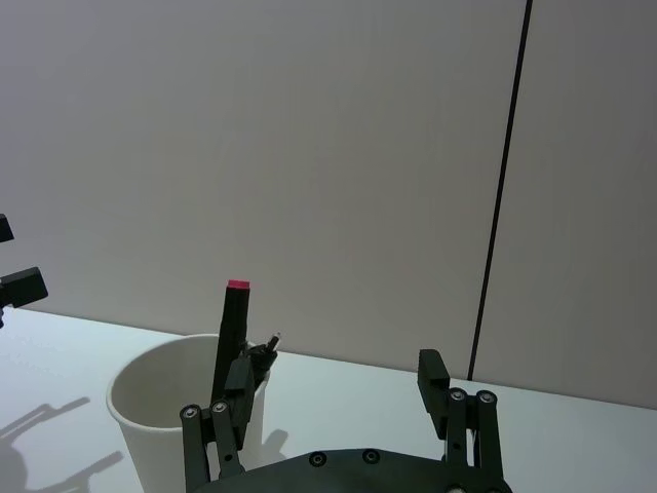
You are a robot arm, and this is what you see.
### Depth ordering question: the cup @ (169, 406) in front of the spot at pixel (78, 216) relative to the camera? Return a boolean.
true

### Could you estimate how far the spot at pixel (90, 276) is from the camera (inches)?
19.5

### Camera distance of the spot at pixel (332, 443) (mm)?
349

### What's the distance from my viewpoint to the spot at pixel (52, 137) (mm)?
439

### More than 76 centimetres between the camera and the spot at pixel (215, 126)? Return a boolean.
false

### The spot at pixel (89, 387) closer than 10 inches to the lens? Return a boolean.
false

